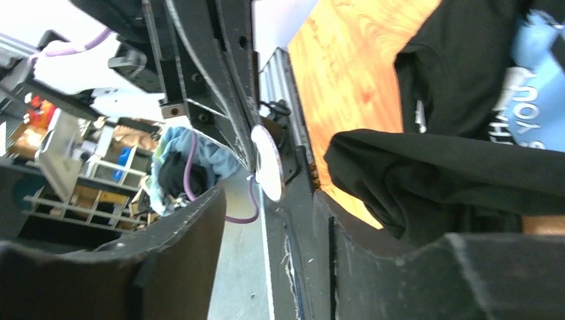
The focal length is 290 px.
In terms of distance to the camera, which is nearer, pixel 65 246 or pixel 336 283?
pixel 336 283

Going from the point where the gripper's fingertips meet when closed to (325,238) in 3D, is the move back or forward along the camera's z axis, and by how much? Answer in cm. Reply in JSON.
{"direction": "back", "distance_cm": 2.2}

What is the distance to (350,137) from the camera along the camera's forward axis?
22.0 centimetres

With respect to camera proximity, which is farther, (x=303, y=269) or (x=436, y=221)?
(x=303, y=269)

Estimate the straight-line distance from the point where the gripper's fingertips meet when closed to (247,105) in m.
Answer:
0.058

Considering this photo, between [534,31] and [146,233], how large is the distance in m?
0.292

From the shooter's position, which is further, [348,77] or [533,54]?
[348,77]

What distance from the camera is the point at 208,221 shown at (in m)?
0.124

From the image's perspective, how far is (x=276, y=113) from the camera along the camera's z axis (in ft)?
1.893

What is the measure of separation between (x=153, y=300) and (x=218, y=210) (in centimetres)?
6.7

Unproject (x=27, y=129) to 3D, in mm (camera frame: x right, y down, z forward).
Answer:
(-3195, -372, 3586)

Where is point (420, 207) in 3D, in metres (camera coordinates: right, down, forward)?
(0.107, 0.037, 0.216)

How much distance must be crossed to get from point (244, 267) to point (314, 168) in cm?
21.8

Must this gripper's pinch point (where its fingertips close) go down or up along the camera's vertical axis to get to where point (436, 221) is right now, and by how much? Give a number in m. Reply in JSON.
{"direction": "down", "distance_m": 0.030}

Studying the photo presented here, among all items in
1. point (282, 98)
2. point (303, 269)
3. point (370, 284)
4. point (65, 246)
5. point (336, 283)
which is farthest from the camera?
point (65, 246)

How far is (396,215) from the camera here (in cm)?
21.0

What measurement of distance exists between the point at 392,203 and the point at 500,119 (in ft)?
0.330

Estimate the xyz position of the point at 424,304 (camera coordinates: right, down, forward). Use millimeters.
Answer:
(23, 23, 45)

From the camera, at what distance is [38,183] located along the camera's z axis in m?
3.994

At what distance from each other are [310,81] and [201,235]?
457mm

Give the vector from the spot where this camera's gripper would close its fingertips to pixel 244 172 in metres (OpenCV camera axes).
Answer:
(-0.071, 0.013, 0.483)

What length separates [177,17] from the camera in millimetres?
166

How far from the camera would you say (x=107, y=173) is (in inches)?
157.48

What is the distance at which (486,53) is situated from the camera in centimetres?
23.4

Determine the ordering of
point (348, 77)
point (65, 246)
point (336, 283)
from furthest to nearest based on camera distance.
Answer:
point (65, 246) → point (348, 77) → point (336, 283)

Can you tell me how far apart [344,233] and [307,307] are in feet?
0.993

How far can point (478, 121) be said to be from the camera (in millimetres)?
231
